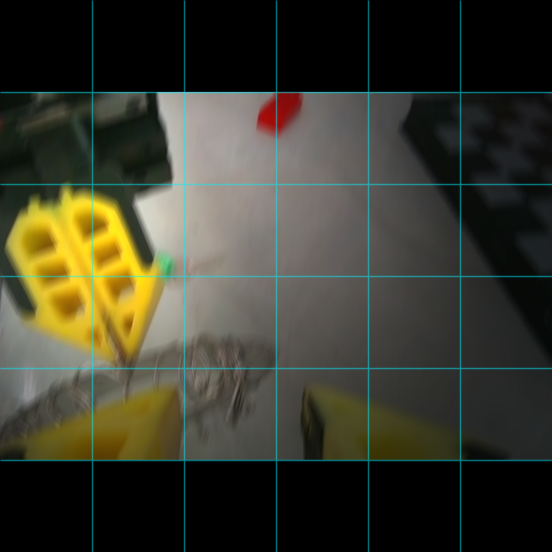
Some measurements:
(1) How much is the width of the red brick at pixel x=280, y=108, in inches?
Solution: 1.4 inches
